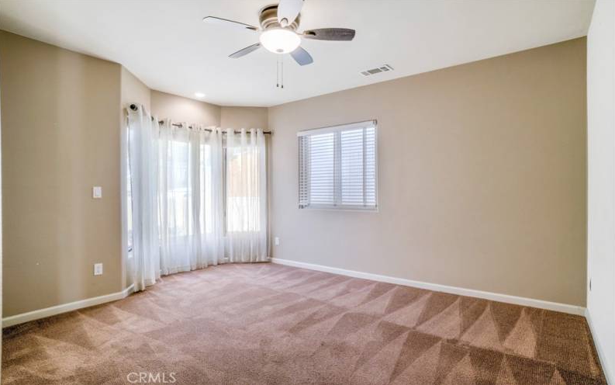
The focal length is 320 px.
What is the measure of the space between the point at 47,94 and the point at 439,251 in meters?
4.65

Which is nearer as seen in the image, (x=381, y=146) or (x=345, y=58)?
(x=345, y=58)

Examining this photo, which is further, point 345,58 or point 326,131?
point 326,131

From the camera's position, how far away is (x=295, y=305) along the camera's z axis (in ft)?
11.4

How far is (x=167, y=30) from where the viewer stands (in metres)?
2.93

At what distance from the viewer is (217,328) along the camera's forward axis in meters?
2.92

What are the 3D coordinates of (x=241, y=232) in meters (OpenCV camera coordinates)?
(-1.13, 0.68, 5.41)

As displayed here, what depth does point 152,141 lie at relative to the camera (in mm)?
4337

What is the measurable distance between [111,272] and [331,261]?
289cm

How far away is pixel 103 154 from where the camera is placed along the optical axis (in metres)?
3.63

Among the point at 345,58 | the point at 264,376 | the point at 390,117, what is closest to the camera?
the point at 264,376

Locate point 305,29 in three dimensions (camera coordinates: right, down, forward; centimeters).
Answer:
(-2, -152, 295)

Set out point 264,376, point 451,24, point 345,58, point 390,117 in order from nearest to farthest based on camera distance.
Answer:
point 264,376 → point 451,24 → point 345,58 → point 390,117

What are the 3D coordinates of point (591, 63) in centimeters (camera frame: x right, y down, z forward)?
(253, -115, 281)

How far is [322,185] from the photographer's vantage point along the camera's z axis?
4.91 meters

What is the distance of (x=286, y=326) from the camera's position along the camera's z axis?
295 centimetres

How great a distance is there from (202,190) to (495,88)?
14.0 feet

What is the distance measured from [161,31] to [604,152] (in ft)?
12.3

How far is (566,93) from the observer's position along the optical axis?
10.4 ft

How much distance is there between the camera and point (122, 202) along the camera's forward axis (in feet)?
12.4

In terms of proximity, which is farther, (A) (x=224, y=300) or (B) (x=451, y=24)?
(A) (x=224, y=300)

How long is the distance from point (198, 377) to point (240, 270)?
9.09 feet

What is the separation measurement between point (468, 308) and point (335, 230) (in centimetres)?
204
